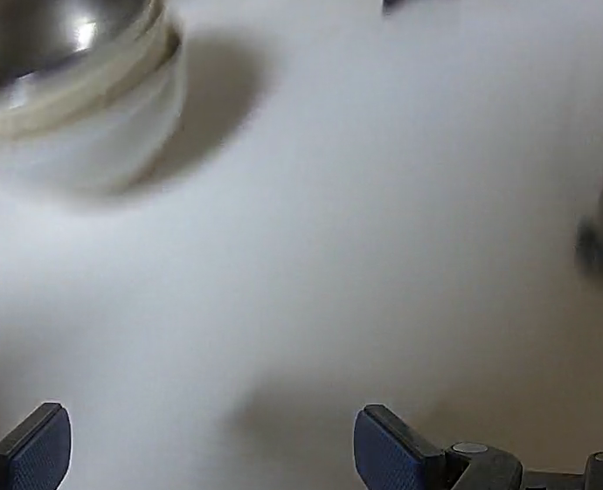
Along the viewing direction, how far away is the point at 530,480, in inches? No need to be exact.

4

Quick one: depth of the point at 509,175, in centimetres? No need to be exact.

31

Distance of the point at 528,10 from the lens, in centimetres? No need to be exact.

40

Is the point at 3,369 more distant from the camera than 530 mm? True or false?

false

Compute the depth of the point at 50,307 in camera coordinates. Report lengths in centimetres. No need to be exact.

29

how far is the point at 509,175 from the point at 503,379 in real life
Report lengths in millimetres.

112

